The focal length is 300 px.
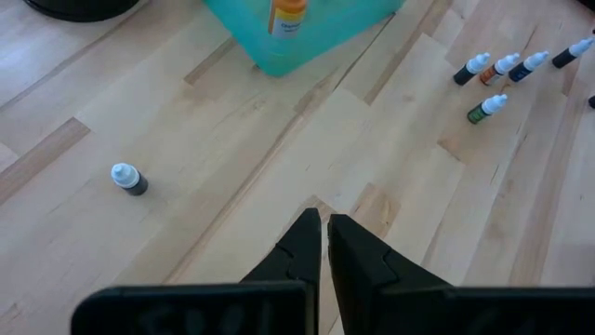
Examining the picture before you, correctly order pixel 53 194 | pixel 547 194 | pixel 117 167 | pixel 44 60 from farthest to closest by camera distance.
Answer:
pixel 547 194, pixel 44 60, pixel 53 194, pixel 117 167

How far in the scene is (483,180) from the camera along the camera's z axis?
34.5 cm

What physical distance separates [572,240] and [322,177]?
11.83 inches

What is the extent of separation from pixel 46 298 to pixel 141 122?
161 mm

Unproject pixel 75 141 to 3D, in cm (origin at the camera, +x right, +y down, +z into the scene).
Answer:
(-20.2, -2.6, 26.9)

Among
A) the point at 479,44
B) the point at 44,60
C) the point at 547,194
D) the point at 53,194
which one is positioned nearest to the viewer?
the point at 53,194

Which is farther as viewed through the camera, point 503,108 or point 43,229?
point 503,108

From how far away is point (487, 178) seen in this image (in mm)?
346

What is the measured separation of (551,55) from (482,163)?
0.247 metres

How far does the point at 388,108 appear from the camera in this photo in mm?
351

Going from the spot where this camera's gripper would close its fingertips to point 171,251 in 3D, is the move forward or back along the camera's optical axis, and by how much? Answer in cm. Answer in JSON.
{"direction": "forward", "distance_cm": 14.6}

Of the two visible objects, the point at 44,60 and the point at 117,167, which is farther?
the point at 44,60

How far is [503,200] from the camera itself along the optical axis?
13.41 inches

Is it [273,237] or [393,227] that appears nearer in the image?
[273,237]

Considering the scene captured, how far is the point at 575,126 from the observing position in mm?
405

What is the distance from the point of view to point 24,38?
0.953ft

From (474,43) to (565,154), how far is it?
18.8cm

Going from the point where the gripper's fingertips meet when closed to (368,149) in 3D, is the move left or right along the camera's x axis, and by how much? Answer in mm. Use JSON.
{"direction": "right", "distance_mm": 64}

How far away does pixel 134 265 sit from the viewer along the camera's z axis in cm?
24.7

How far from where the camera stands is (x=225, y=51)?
0.332 meters

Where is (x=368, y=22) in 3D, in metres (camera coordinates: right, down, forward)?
(0.086, -0.186, 0.377)

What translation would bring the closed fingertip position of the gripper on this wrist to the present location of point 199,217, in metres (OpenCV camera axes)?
(-0.100, 0.023, 0.160)

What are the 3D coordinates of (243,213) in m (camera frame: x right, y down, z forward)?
(-0.053, 0.040, 0.278)

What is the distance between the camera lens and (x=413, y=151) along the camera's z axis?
0.338m

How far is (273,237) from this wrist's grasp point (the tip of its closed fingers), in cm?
17.6

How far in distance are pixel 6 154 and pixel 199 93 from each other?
0.170m

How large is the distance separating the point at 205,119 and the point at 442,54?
318 millimetres
